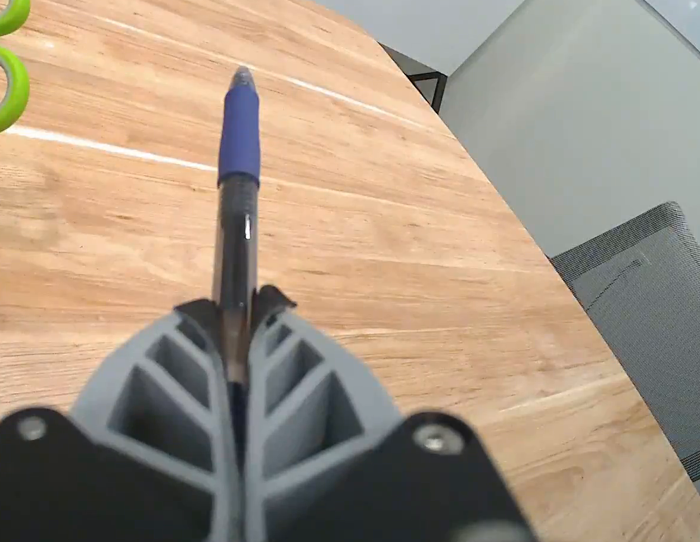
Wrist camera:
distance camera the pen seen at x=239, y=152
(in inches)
7in
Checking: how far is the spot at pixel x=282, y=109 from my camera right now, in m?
0.69m
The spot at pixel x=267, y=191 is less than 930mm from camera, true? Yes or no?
Yes
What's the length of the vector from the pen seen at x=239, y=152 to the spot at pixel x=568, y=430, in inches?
25in
